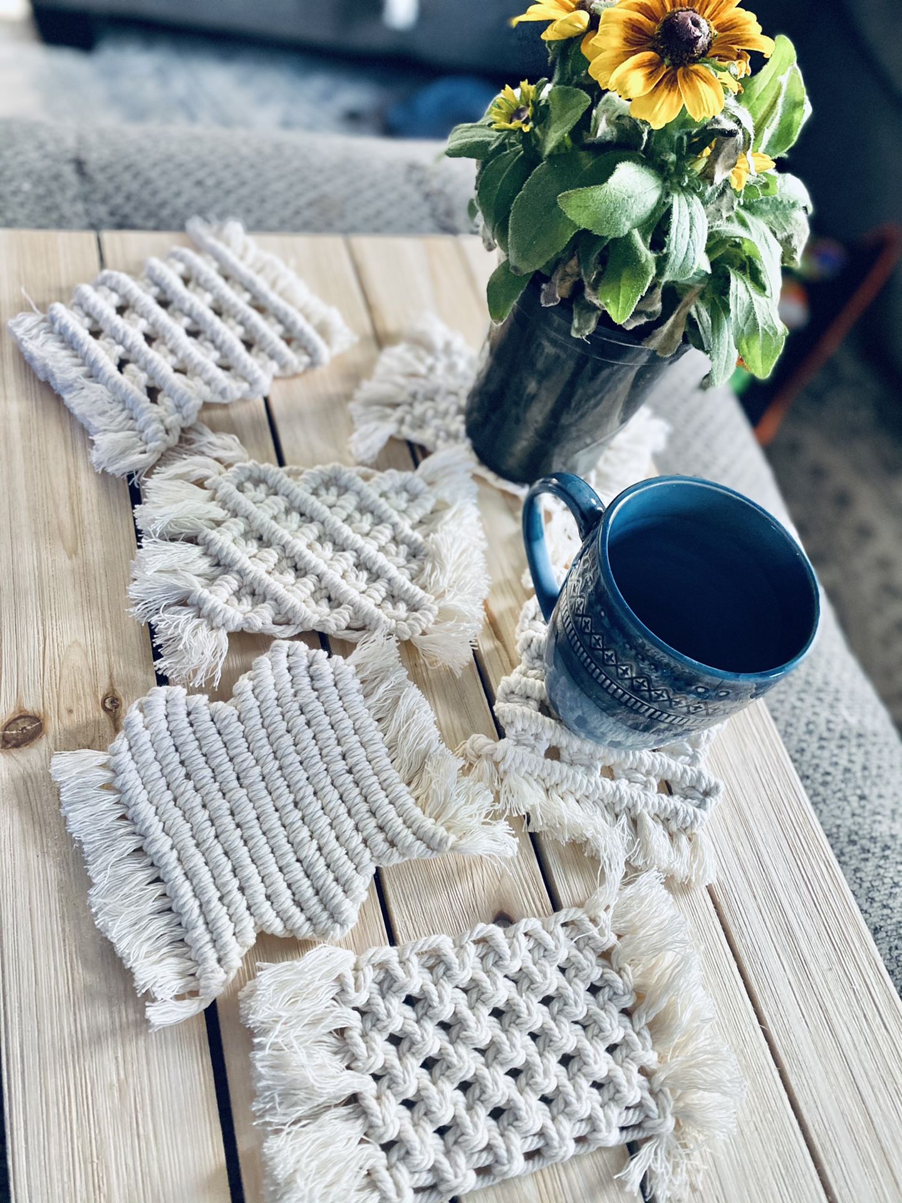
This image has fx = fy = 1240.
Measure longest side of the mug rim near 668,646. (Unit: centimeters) ~8.2 cm
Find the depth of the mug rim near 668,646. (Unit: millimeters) ~403 mm
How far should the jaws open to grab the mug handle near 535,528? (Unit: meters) ~0.024 m
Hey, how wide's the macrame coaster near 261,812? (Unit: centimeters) ~9.3 cm
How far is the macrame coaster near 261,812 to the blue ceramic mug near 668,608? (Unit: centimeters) ~16.7 cm
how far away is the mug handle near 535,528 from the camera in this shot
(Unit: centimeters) ~47.7 cm
